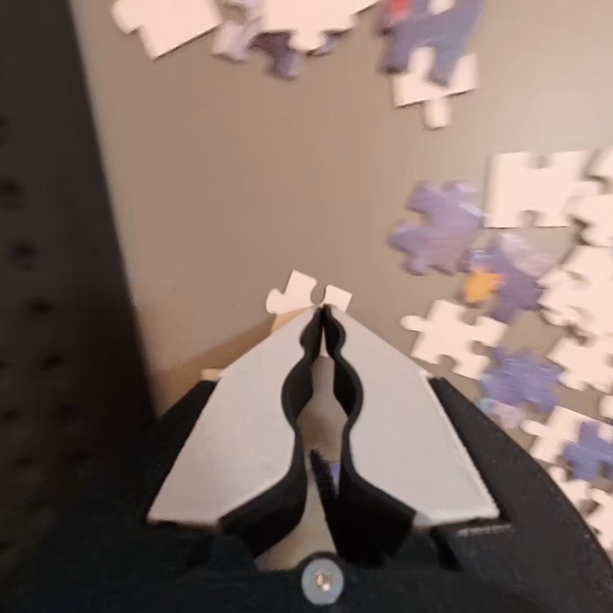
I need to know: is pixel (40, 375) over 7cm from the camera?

Yep

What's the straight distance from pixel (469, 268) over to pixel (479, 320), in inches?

~0.9in

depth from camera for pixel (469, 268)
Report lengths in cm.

~15.3cm

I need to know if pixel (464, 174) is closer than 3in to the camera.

Nope

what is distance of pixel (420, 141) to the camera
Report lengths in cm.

~14.9cm

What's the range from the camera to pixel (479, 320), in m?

~0.155m

